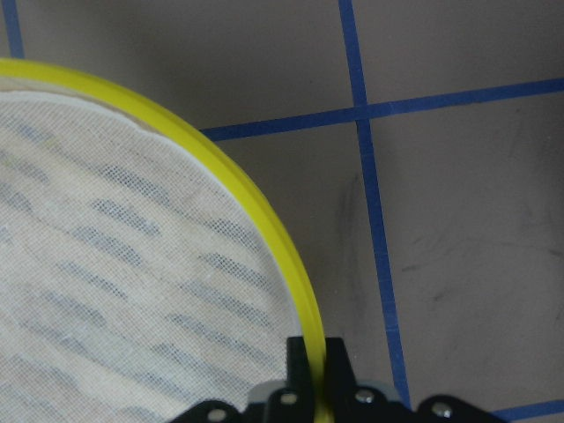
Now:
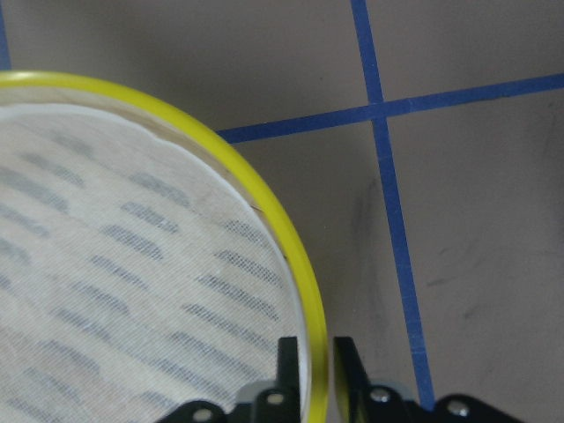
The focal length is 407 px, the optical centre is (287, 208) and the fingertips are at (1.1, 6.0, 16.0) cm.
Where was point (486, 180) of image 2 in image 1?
[457, 177]
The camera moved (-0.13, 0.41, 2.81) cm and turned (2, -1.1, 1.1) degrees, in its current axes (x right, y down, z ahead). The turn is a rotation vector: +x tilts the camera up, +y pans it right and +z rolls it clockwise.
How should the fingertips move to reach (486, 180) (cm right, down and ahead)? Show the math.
In image 1: (457, 177)
Lens distortion: small
Without the rotation = (457, 177) rotated by (-2, 1.1, -1.1) degrees = (465, 188)
Shift in x = 465 − 486 = -21 px
Pixels from centre = 465 − 287 = 178 px
Depth = (focal length × move right − pixels from centre × move ahead) ÷ shift = (407 × (-0.13) − 178 × 2.81) ÷ (-21) = (-52.91 − 500.18) ÷ (-21) = -553.09 ÷ (-21) = 26.3 cm
Right of the camera = (x − centre x) × depth ÷ focal length = (486 − 287) × 26.3 ÷ 407 = 12.9 cm
Down from the camera = (y − centre y) × depth ÷ focal length = (180 − 208) × 26.3 ÷ 407 = -1.8 cm
Offset = (right, down, depth) − fingertips = (12.9, -1.8, 26.3) − (1.1, 6.0, 16.0) = (11.8, -7.8, 10.3) cm
Would the fingertips close on that exact spot? no
